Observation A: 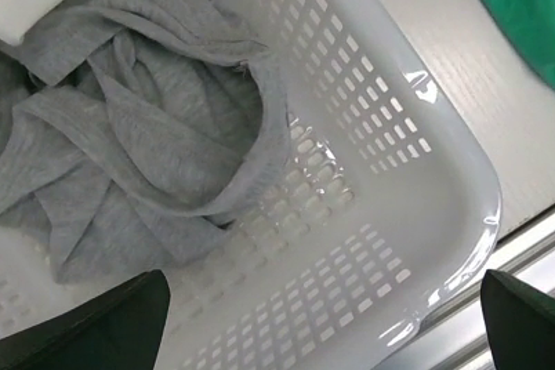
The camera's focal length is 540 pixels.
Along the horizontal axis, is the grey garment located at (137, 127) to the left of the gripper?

yep

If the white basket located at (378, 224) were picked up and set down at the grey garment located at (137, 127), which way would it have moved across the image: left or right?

left

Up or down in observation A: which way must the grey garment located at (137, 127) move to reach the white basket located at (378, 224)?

down

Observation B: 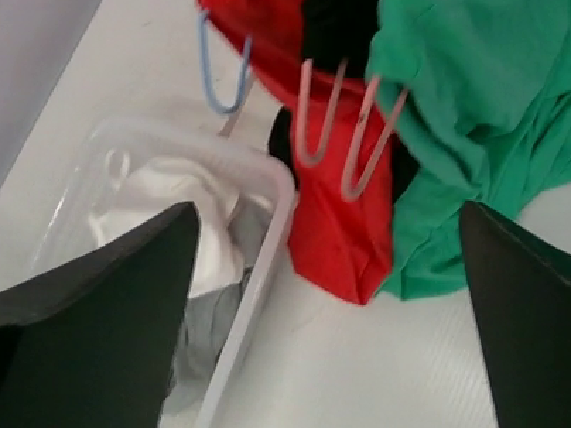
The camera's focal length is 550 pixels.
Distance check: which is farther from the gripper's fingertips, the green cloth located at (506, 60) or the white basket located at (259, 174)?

the white basket

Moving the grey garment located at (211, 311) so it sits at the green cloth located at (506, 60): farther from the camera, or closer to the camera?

closer

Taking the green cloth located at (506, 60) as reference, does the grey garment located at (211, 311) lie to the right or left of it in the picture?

left

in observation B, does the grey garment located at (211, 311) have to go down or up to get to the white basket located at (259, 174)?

up

